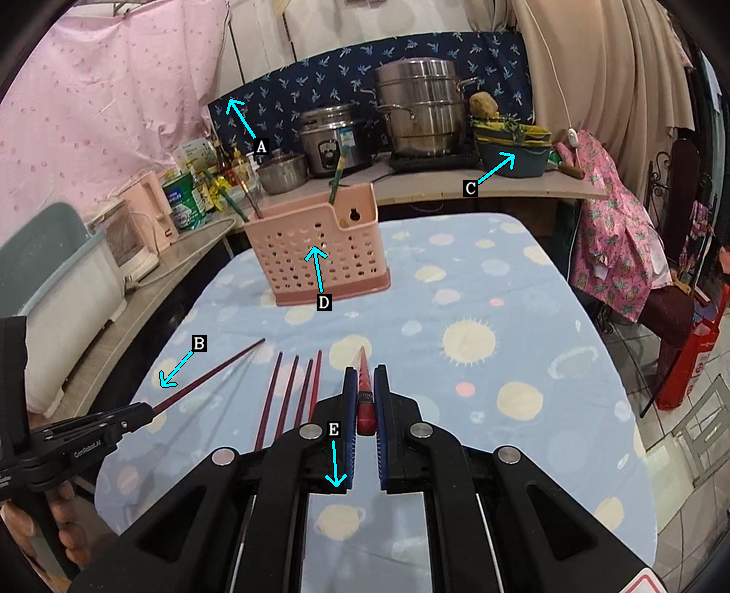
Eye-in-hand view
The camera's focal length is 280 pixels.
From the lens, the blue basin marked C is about 23.6 in away.
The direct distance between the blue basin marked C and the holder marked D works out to 23.9 in.
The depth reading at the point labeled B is 13.6 in.
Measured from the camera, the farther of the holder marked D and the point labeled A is the point labeled A.
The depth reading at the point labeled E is 2.4 in.
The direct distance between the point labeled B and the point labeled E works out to 17.0 in.
